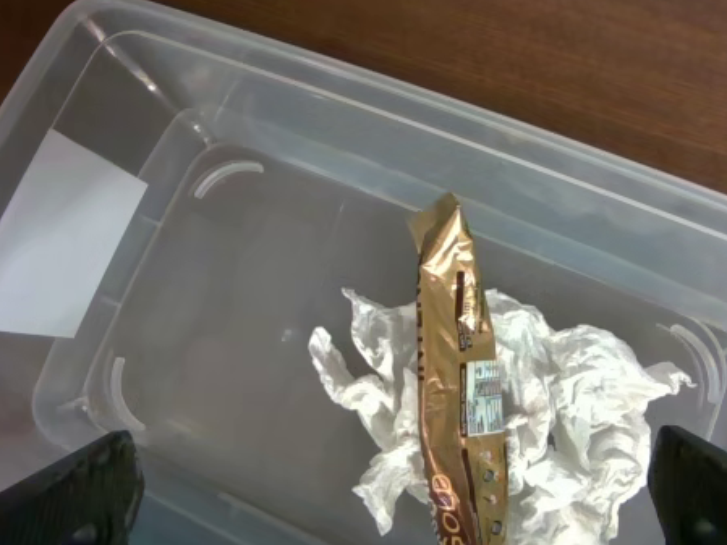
Operator: Is it the spot at pixel <178, 70> or the spot at pixel <229, 217> that's farther from the camera?
a: the spot at pixel <229, 217>
b: the spot at pixel <178, 70>
Robot: a: the spot at pixel <229, 217>
Operator: How far apart, point to point, are the spot at pixel <669, 435> and the spot at pixel <245, 274>?
a: 0.932 metres
b: 1.910 metres
c: 0.455 metres
d: 0.222 metres
Robot: d: 0.222 metres
Operator: From this vantage point, how far off is the spot at pixel <245, 274>?
a: 0.276 metres
b: 0.539 metres
c: 1.052 metres
Robot: a: 0.276 metres
Operator: How far away from the viewer does the spot at pixel <76, 31> sit?
a: 0.445 metres
b: 0.970 metres
c: 0.204 metres
Robot: c: 0.204 metres
Operator: Give me the range from the camera to the spot at pixel <688, 152>.
a: 0.123 metres
b: 0.259 metres
Robot: b: 0.259 metres
Operator: How far is the spot at pixel <669, 435> from where the picture was taken?
a: 0.087 metres
b: 0.167 metres
Robot: a: 0.087 metres
Operator: please estimate depth for the spot at pixel <632, 435>
a: 0.221 metres
b: 0.134 metres
Robot: a: 0.221 metres
Operator: Judging from the image, how far is the spot at pixel <632, 435> from the spot at pixel <229, 217>?
a: 0.222 metres
b: 0.479 metres
Robot: a: 0.222 metres
